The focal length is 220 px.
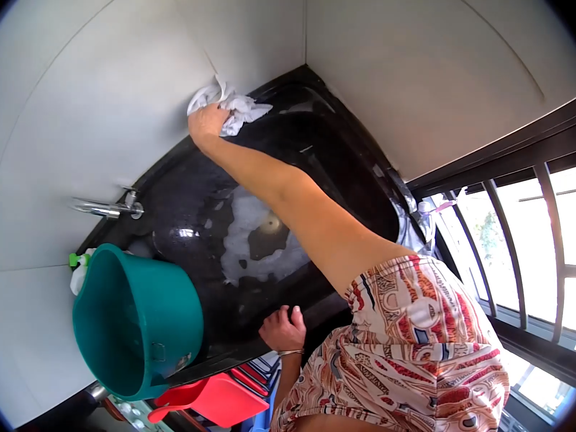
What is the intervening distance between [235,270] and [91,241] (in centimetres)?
47.8

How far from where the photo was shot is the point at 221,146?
0.346 m

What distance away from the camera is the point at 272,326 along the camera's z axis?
1.506 ft

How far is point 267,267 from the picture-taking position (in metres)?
0.650

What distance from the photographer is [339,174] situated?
0.548 m

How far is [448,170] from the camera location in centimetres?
39.2

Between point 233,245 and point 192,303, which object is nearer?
point 192,303

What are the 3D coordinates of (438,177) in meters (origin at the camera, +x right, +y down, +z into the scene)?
(0.344, -0.086, 0.417)

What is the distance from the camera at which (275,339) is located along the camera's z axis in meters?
0.434

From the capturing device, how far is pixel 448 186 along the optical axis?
0.418 meters

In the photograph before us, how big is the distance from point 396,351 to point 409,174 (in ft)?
1.391

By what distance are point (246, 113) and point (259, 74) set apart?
0.097 metres

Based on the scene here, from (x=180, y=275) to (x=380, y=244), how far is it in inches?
19.17

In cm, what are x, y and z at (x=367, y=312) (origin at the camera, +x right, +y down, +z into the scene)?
(6.3, 7.5, 15.3)

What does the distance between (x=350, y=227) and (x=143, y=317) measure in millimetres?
358

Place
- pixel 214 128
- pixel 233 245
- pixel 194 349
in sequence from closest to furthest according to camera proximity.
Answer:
pixel 214 128
pixel 194 349
pixel 233 245

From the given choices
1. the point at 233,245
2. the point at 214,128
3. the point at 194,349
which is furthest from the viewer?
the point at 233,245

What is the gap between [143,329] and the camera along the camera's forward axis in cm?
28.3

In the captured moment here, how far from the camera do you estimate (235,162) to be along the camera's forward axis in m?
0.332

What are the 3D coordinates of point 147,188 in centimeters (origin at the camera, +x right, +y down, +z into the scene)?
(-36.2, -7.0, 48.9)

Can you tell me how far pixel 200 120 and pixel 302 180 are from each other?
0.782ft
